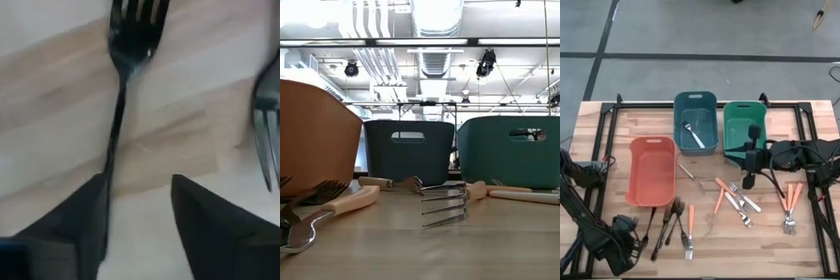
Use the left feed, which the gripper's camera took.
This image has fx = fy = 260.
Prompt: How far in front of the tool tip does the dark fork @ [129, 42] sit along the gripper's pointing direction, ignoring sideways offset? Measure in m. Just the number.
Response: 0.025

